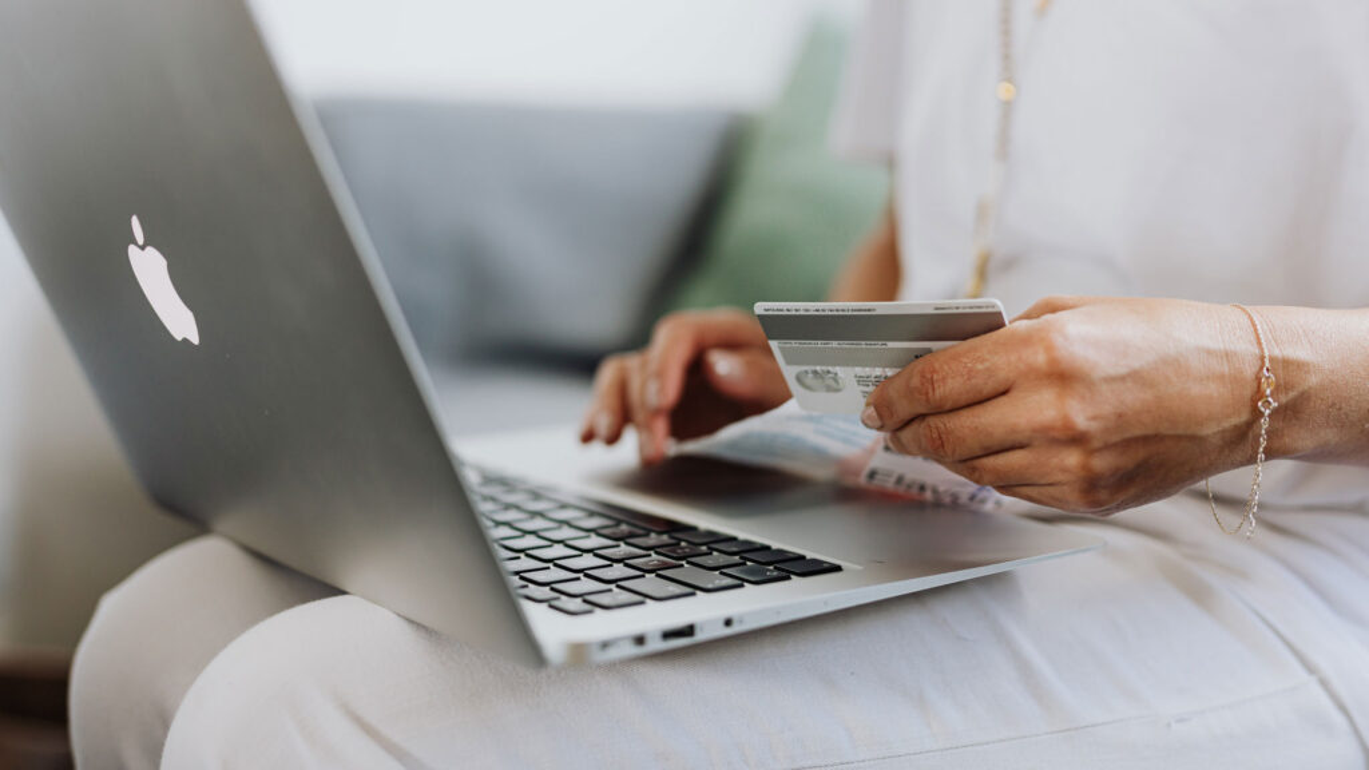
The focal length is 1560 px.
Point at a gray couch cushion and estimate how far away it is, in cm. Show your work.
Position in the image: (527, 215)
Edges: (358, 207), (691, 223)
Size in pixels = √((691 - 358)² + (223 - 207)²) = 333 px
Real size ≈ 28.1 cm
Distance from the camera = focal length · real size / size in pixels = 1560 · 28.1 / 333 = 131.6 cm
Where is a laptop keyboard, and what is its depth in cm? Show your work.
Position in the image: (618, 552)
Edges: (487, 531), (840, 568)
Size in pixels = √((840 - 487)² + (568 - 531)²) = 355 px
Real size ≈ 12.4 cm
Distance from the camera = focal length · real size / size in pixels = 1560 · 12.4 / 355 = 54.5 cm
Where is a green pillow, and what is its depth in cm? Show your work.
Position in the image: (788, 198)
Edges: (741, 305), (845, 31)
Size in pixels = √((845 - 741)² + (305 - 31)²) = 293 px
Real size ≈ 24.5 cm
Distance from the camera = focal length · real size / size in pixels = 1560 · 24.5 / 293 = 130.4 cm
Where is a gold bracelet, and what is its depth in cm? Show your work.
Position in the image: (1264, 436)
Edges: (1239, 532), (1258, 318)
Size in pixels = √((1258 - 1239)² + (532 - 318)²) = 215 px
Real size ≈ 7.3 cm
Distance from the camera = focal length · real size / size in pixels = 1560 · 7.3 / 215 = 53.0 cm
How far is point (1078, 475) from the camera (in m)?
0.521
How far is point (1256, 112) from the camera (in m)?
0.658
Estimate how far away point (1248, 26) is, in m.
0.658
